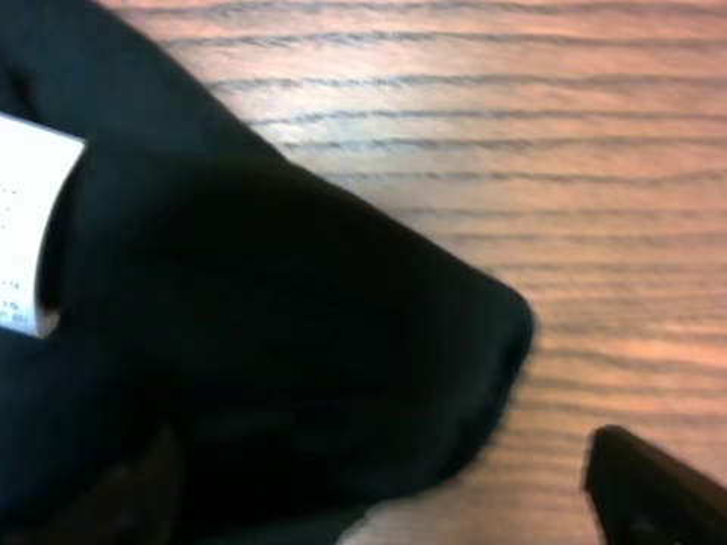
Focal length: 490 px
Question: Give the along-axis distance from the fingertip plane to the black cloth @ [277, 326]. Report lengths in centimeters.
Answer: 4.5 centimeters.

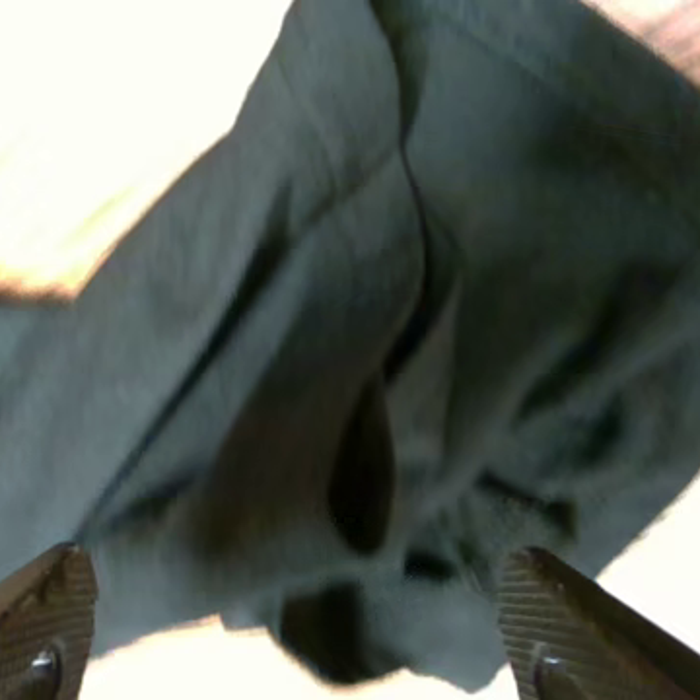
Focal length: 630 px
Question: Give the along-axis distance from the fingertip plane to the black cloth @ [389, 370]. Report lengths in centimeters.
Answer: 7.1 centimeters.

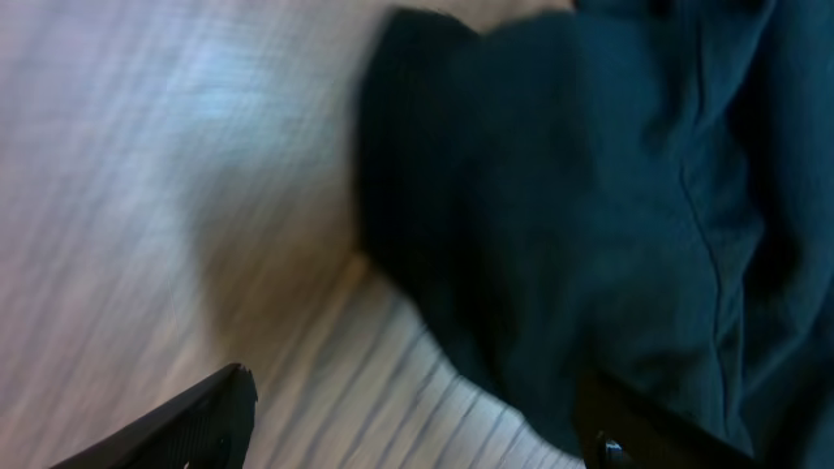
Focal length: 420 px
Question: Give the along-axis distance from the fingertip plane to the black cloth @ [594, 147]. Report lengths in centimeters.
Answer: 5.6 centimeters.

